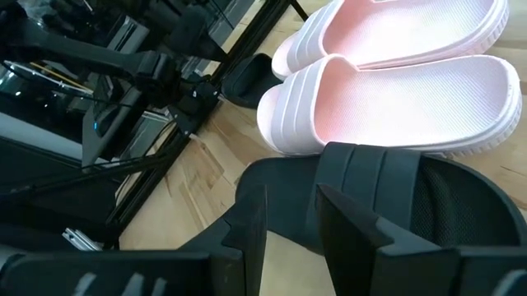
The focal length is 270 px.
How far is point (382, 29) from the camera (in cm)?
27.4
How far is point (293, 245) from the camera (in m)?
0.26
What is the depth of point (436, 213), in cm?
18.0
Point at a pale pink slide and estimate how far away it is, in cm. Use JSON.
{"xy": [392, 33], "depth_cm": 26.2}
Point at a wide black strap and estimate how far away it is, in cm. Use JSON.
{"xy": [370, 172], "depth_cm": 18.6}
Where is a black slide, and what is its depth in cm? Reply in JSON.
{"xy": [425, 191], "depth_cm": 19.1}
